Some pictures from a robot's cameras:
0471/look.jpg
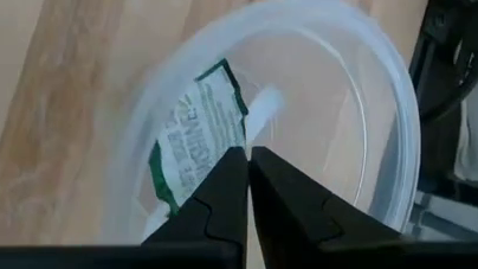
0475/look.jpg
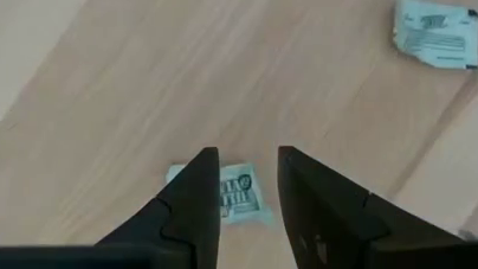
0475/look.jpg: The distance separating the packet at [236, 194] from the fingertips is 0.09 metres.
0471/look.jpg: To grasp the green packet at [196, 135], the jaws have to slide left.
